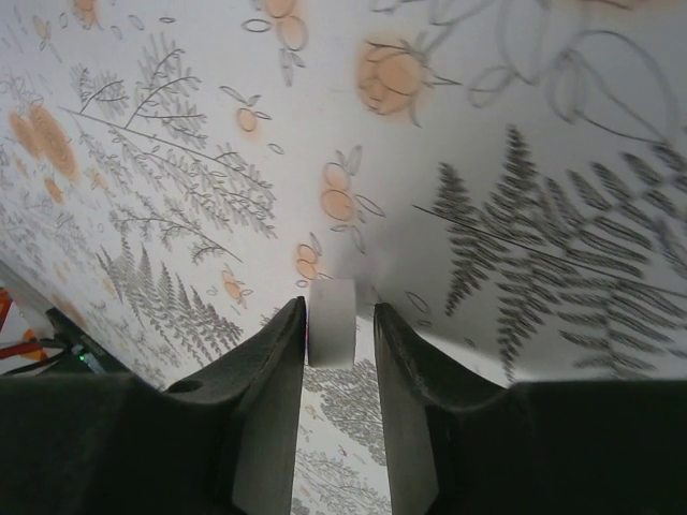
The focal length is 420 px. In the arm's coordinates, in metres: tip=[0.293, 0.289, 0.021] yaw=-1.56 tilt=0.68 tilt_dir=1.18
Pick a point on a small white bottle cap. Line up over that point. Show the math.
Small white bottle cap: at (332, 322)
Going straight down, the gripper lands at: (340, 310)
Offset right in the image: about 0.004 m
Offset up in the image: about 0.003 m
Image right, in the arm's axes = (cos(yaw), sin(yaw)) = (cos(-1.56), sin(-1.56)) = (0.011, -1.000)
Image up, in the arm's axes = (-sin(yaw), cos(yaw)) = (1.000, 0.011)
Move = offset right * image right + offset up * image up = 0.004 * (0.011, -1.000) + 0.003 * (1.000, 0.011) = (0.003, -0.004) m
Target = tip + move = (0.293, 0.289) + (0.003, -0.004) = (0.296, 0.285) m
Distance to move = sqrt(0.003^2 + (-0.004)^2) = 0.005 m
Lined up before moving (within 0.02 m)? 0.005 < 0.02, so yes
